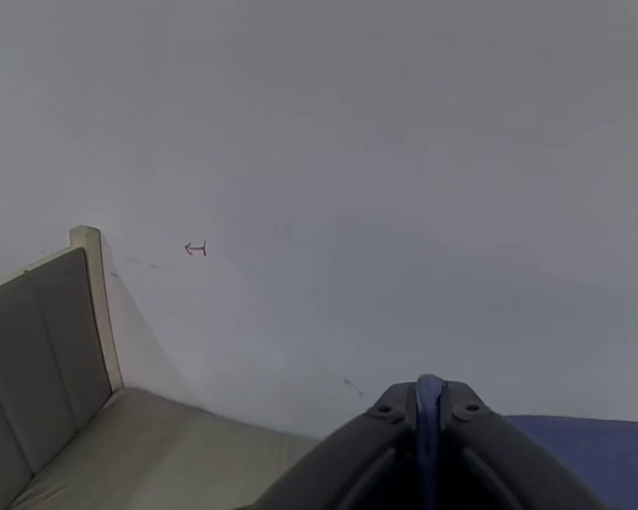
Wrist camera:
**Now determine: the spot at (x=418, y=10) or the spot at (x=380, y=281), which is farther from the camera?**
the spot at (x=380, y=281)

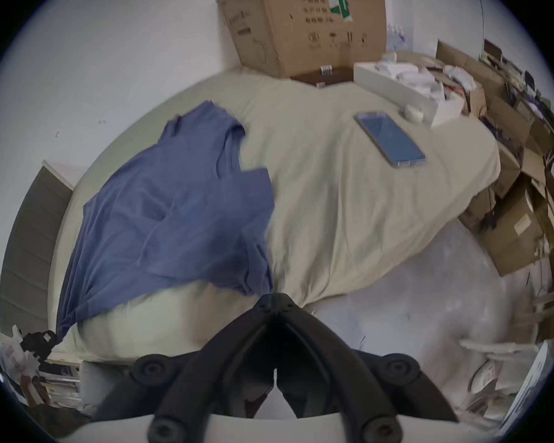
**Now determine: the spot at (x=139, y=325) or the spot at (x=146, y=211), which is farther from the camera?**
the spot at (x=146, y=211)

